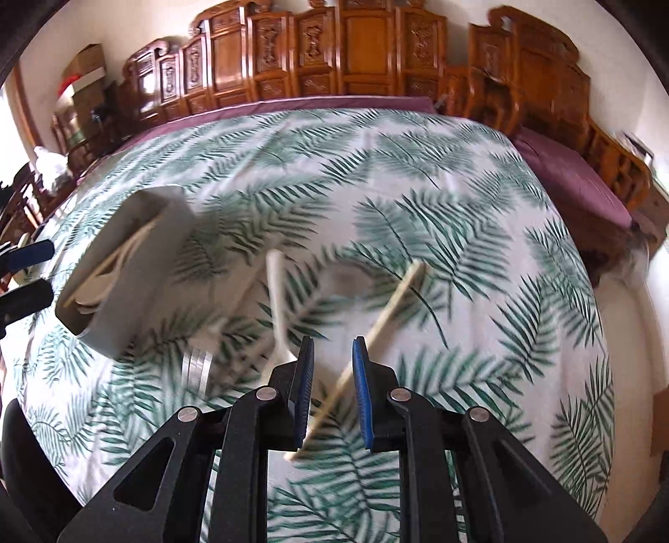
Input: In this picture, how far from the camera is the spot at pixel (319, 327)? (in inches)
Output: 7.8 inches.
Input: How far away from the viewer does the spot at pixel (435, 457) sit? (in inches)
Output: 1.9 inches.
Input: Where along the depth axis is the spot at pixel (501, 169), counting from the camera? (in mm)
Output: 327 millimetres.
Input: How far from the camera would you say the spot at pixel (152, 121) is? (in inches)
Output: 44.6 inches.
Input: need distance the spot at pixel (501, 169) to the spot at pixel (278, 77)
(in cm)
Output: 112.3 centimetres.
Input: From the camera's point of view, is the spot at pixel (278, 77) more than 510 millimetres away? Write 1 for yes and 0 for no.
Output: 1
